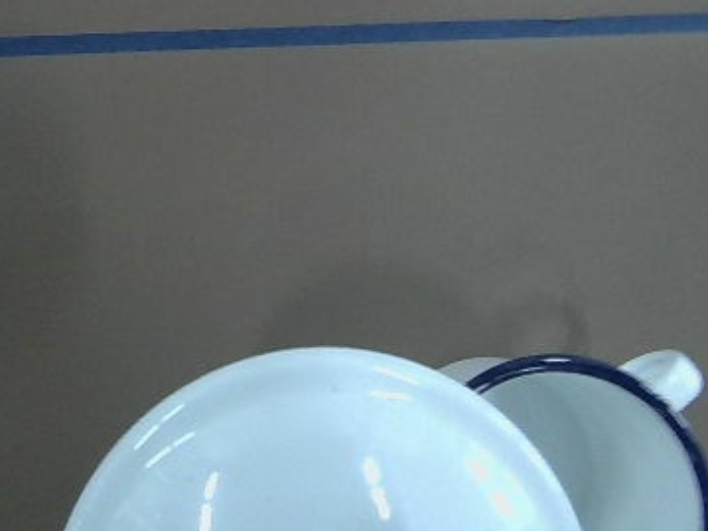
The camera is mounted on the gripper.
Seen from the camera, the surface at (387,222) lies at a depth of 42.5cm.
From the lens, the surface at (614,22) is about 44.2cm away.
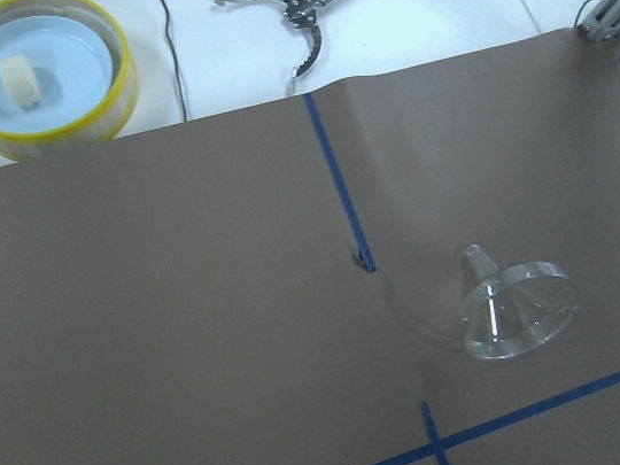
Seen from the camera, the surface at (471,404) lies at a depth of 51.0cm.
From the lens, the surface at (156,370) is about 49.2cm away.
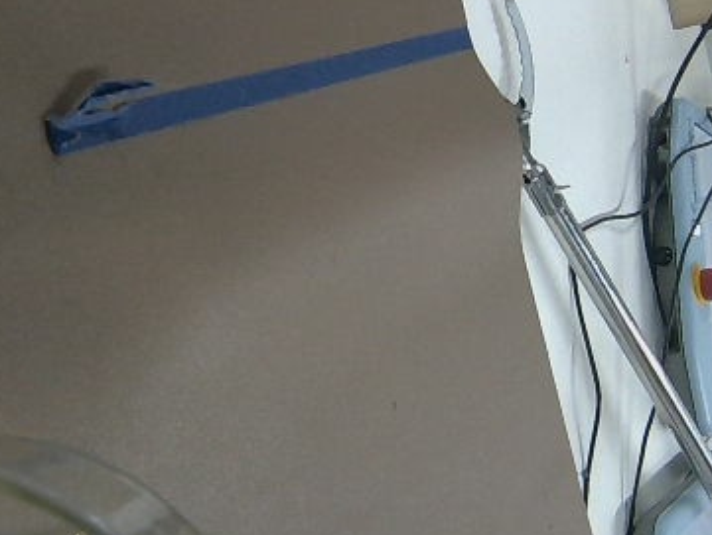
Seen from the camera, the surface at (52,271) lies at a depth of 22.5cm.
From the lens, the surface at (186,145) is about 26.4cm away.
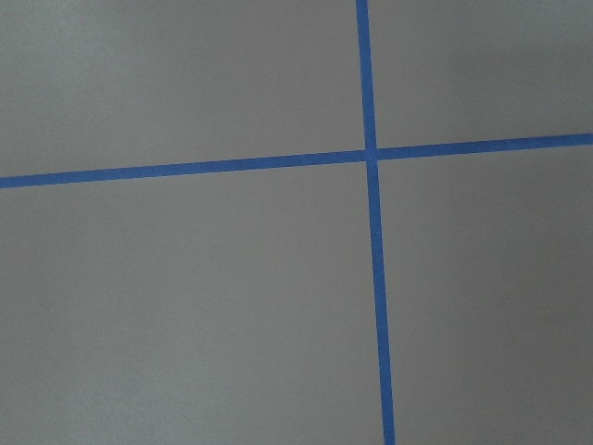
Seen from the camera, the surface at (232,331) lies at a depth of 38.0cm.
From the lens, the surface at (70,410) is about 38.7cm away.
